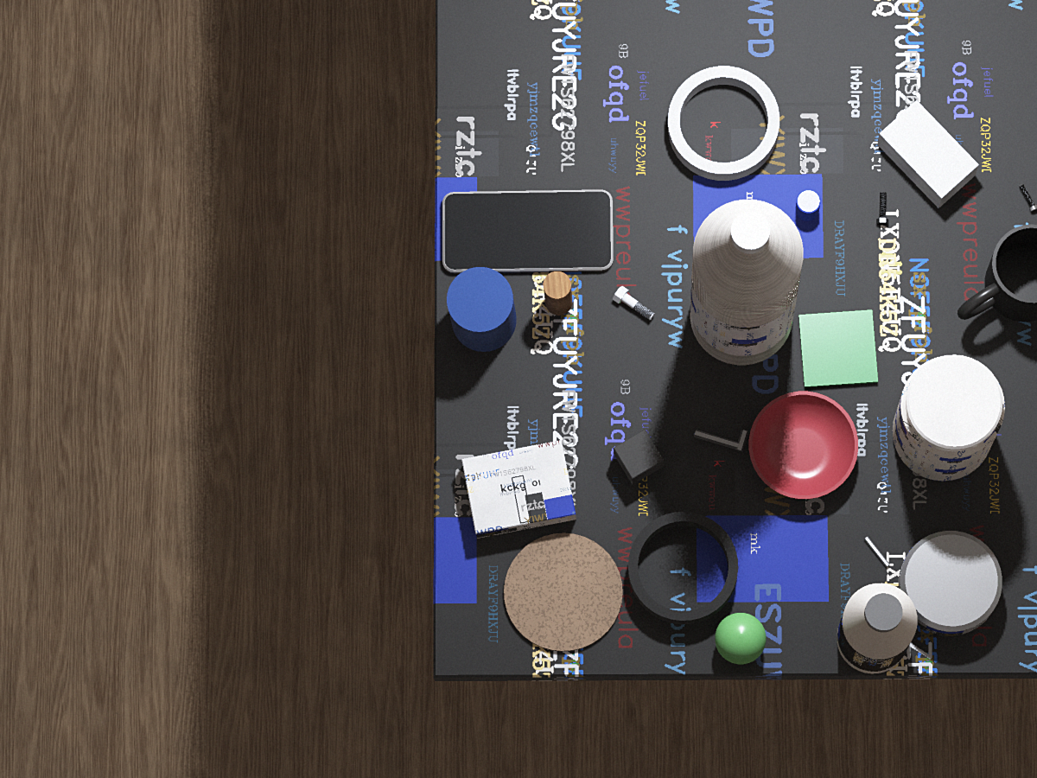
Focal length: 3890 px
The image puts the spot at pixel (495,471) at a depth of 3.28 metres.
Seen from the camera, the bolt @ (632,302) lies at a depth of 3.32 metres.
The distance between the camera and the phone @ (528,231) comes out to 3.34 metres.
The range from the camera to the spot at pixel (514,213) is 3.34 metres.
